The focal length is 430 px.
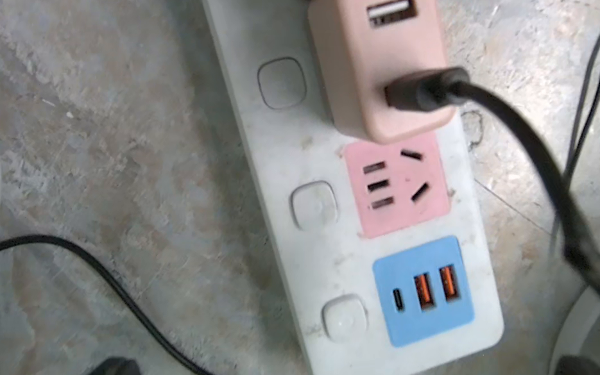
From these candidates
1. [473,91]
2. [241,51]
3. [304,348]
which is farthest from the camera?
[304,348]

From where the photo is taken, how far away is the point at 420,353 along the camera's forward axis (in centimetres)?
16.8

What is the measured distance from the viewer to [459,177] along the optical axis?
0.15 m

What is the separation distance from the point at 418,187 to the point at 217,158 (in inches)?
3.18

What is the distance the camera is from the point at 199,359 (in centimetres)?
20.0

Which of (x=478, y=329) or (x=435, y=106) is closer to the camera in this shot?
(x=435, y=106)

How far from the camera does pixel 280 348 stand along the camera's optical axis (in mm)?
199

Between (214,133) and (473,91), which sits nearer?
(473,91)

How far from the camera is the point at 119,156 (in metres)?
0.18

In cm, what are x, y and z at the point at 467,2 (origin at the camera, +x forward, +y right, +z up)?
(16.8, 7.1, 7.3)

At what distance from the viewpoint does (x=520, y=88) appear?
0.580 feet

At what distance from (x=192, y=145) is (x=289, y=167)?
49 mm

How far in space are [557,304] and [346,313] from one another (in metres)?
0.11

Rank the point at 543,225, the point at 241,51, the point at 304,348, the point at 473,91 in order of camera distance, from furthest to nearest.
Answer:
the point at 543,225 > the point at 304,348 > the point at 241,51 > the point at 473,91

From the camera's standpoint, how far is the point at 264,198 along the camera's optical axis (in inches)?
6.05

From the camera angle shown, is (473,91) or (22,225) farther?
(22,225)

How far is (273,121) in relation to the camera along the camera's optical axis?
14.7 centimetres

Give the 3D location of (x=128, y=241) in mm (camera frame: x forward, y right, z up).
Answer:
(187, -68, -19)

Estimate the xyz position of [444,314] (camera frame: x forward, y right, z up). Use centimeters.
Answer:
(16.3, 5.5, -4.4)

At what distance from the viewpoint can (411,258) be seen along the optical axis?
0.520 ft

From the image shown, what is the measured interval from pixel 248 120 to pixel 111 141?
0.06 metres

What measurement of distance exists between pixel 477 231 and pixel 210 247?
0.352 ft

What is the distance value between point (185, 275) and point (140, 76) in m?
0.08
